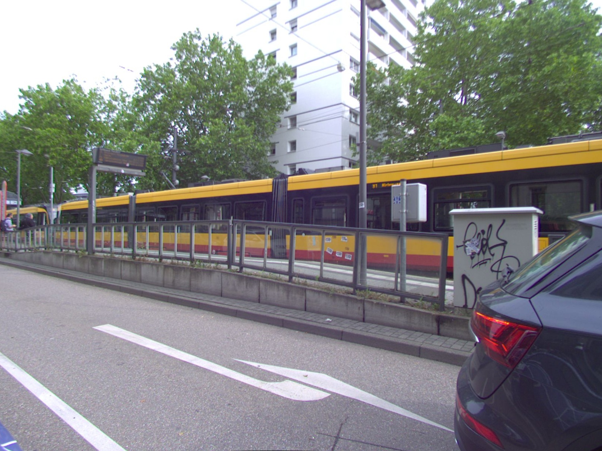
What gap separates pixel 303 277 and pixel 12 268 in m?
13.5

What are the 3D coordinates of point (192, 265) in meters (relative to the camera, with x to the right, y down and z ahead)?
(-2.26, 0.80, 7.70)

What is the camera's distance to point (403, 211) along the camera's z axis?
5124 mm

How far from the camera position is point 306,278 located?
19.6 ft

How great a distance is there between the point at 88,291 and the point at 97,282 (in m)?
0.62

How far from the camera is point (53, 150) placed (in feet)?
120

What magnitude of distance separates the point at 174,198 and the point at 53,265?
22.3ft

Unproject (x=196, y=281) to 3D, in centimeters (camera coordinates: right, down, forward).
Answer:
(-212, 110, 748)

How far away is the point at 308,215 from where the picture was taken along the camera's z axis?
519 inches

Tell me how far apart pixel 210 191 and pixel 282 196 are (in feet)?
13.5

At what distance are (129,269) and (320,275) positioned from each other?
206 inches

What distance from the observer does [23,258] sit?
47.0ft

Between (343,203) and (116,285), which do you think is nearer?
(116,285)

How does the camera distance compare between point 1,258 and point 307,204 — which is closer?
point 307,204

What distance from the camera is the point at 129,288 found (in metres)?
8.33

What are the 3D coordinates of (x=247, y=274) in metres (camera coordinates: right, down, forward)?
(-0.98, 0.86, 6.76)

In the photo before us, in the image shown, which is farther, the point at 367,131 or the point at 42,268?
the point at 42,268

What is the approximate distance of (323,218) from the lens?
1543cm

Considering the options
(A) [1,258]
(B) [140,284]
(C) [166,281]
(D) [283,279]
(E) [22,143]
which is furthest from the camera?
(E) [22,143]

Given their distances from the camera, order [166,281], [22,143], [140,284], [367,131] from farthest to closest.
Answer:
[22,143] > [140,284] > [166,281] > [367,131]

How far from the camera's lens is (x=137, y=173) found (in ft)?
39.5

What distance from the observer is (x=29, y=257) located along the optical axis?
546 inches

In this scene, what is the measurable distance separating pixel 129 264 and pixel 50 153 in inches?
1411
